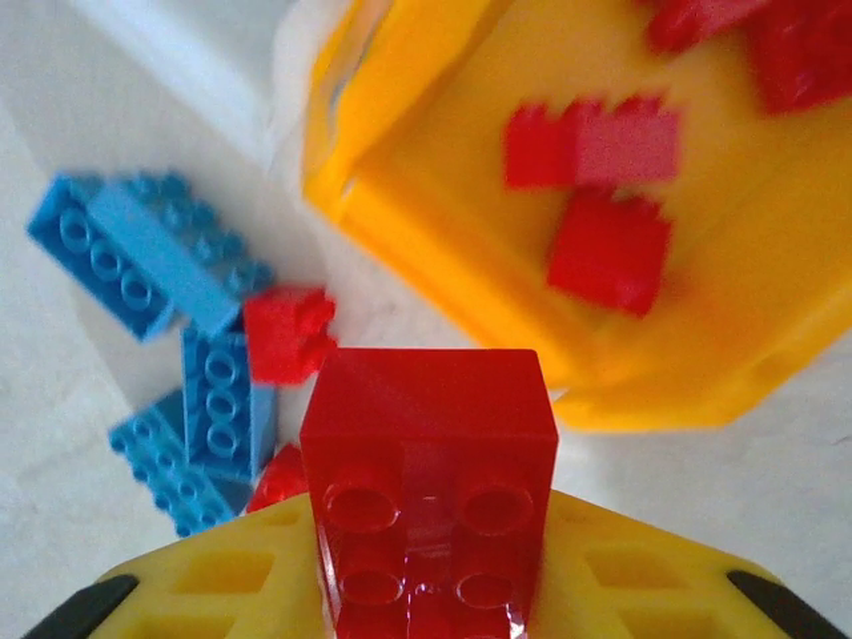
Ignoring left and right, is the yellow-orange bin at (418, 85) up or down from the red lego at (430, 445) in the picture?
Up.
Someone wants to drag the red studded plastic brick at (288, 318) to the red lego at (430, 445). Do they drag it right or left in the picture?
Right.
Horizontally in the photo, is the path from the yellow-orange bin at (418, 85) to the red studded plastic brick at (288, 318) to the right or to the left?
Left.
